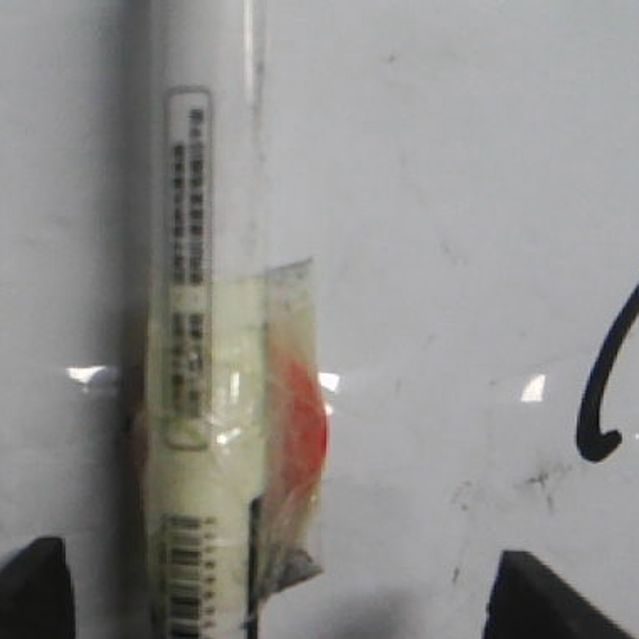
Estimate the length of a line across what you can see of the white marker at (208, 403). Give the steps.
Physical size: about 1.5 cm
Edge pixels: (146, 402), (264, 404)
Size in pixels = sqrt((264 - 146)^2 + (404 - 402)^2) = 118 px
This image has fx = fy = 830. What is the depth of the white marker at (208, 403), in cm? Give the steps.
Depth = focal length * physical size / size in pixels = 830 * 1.5 / 118 = 10.6 cm
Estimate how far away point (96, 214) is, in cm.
11.1
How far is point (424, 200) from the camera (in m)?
0.128
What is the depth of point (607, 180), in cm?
14.0
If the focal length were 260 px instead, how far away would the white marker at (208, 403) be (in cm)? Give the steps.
Depth = focal length * physical size / size in pixels = 260 * 1.5 / 118 = 3.3 cm
